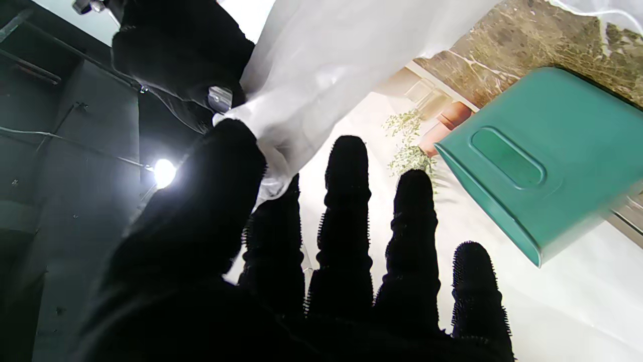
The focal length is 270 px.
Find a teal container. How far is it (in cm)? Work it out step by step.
Pixel: (543, 154)
Opposite edges: (504, 92), (604, 209)
Size in pixels = √((604 - 504)² + (209 - 92)²) = 154 px
True size ≈ 15.0 cm
Distance from the camera = focal length × true size / size in pixels = 270 × 15.0 / 154 = 26.3 cm
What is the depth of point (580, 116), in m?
0.25
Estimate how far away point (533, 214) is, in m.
0.25
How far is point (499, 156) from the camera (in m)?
0.27
